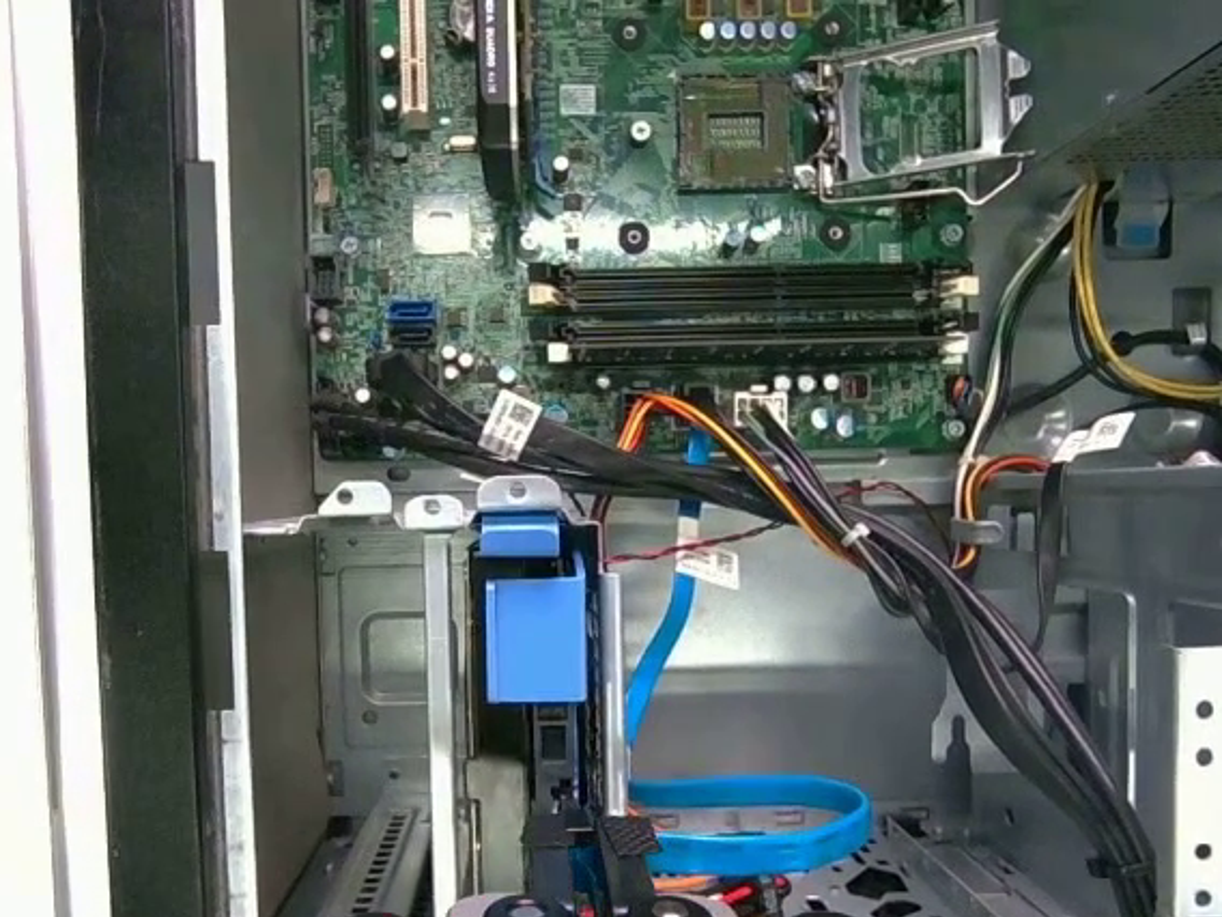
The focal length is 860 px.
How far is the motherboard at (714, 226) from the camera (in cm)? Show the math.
Real span ≈ 24.5 cm
Endpoints: (310, 226), (967, 226)
Apparent span = 967 - 310 = 657 px
Depth = focal length · real span / apparent span = 860 · 24.5 / 657 = 32.1 cm
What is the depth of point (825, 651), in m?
0.34
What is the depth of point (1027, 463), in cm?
28.9
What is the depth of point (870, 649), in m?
0.34
